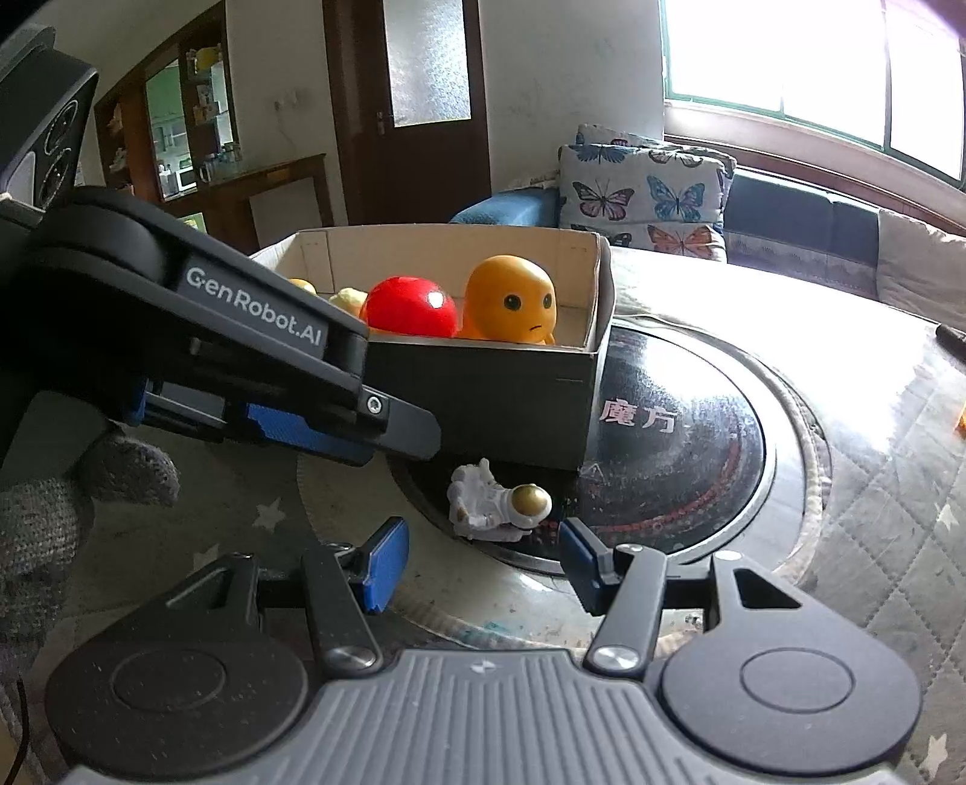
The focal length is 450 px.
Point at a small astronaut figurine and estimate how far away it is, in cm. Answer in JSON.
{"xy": [502, 508], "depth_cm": 18.3}
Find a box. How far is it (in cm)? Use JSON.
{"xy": [483, 387], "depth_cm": 20.2}
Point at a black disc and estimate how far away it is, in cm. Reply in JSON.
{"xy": [683, 459], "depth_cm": 22.6}
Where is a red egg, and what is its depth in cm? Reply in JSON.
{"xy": [411, 307], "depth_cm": 21.3}
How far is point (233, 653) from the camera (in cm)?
5.2
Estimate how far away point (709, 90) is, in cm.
171.3
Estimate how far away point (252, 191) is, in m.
1.747
